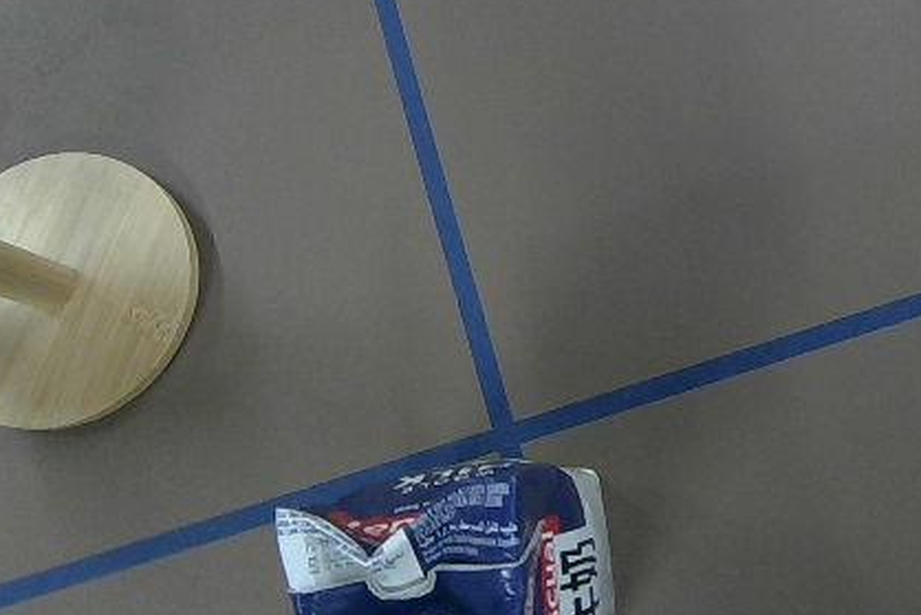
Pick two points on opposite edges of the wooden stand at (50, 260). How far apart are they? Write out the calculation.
Real size ≈ 12.6 cm
Edges: (26, 163), (90, 420)
Size in pixels = √((90 − 26)² + (420 − 163)²) = 265 px
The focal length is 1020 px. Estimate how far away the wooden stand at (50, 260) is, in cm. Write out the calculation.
Depth = focal length × real size ÷ size in pixels = 1020 × 12.6 ÷ 265 = 48.5 cm
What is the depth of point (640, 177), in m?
0.479
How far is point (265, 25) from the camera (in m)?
0.507
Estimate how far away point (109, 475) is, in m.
0.455
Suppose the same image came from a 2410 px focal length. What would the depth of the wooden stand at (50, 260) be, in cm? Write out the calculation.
Depth = focal length × real size ÷ size in pixels = 2410 × 12.6 ÷ 265 = 114.6 cm
